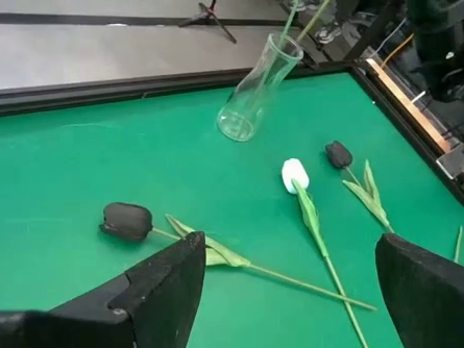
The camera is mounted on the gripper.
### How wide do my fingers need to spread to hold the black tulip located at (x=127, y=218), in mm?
Looks like 45 mm.

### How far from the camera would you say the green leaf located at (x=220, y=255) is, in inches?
It's roughly 14 in from the lens.

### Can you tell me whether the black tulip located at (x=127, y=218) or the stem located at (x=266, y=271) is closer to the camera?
The black tulip is closest.

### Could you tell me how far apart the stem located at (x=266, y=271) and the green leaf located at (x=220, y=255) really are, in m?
Approximately 0.06 m.

